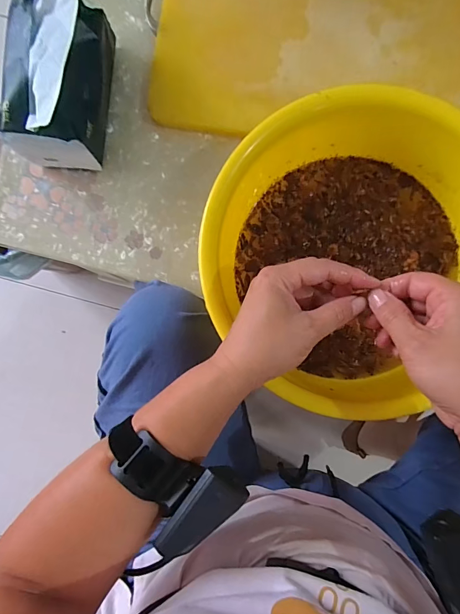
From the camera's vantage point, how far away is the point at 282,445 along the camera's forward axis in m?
0.833

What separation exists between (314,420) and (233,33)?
724mm

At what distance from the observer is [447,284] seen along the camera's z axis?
0.820 ft

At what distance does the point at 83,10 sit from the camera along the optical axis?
394 mm

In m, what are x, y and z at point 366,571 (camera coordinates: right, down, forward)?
(0.109, 0.211, 0.272)

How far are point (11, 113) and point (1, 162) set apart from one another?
94 mm

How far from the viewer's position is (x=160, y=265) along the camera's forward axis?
17.08 inches

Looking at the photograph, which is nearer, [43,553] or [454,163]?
[43,553]

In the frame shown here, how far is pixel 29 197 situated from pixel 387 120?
391mm

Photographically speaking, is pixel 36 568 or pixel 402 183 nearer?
pixel 36 568

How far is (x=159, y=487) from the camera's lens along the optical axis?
9.61 inches

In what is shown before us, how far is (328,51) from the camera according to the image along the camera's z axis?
424 millimetres

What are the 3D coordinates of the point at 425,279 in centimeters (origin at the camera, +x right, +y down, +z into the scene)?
(14.0, -1.8, 26.4)

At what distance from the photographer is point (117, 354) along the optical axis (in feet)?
1.185

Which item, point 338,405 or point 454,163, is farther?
point 454,163

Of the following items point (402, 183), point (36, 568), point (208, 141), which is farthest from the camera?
point (208, 141)

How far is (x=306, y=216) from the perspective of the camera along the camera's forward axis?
392mm

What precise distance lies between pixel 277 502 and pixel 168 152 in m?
0.397

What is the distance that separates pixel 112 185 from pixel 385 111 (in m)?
0.295

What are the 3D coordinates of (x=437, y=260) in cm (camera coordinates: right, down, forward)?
(21.3, -4.6, 38.1)

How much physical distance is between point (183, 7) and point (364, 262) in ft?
1.127

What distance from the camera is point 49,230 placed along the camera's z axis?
44.3 cm

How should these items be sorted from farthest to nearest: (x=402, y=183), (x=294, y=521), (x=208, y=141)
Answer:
1. (x=208, y=141)
2. (x=402, y=183)
3. (x=294, y=521)
